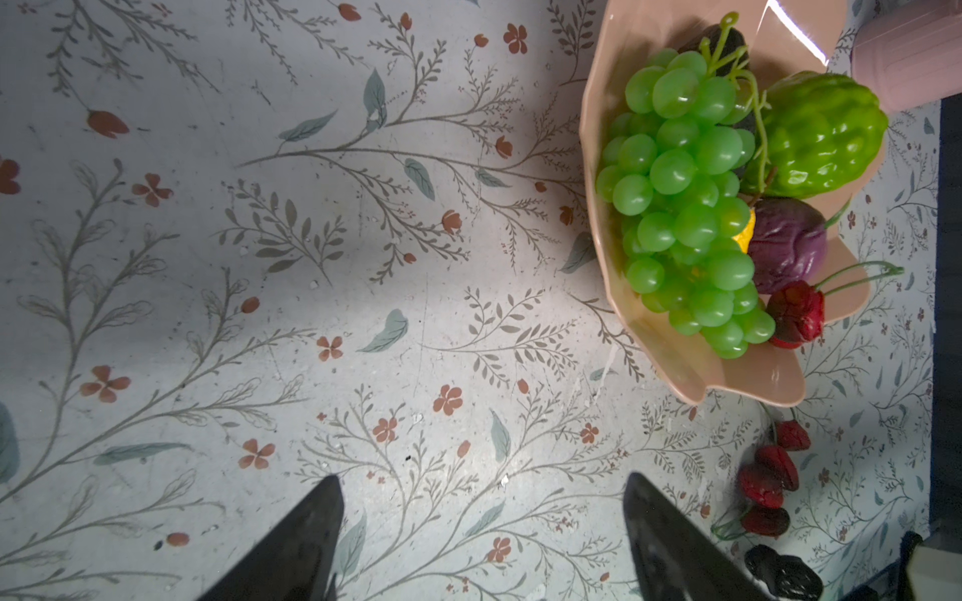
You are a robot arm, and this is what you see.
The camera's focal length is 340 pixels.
How far forward must the end effector still travel before its fingertips come level with the salmon-pink fruit bowl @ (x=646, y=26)? Measure in cm.
17.0cm or so.
Say whether the arm needs to shift left or right to align with the salmon-pink fruit bowl.
Right, I think.
How should the TCP move vertically in its camera image, up or down, to point straight at the salmon-pink fruit bowl?
Go up to aim at the salmon-pink fruit bowl.
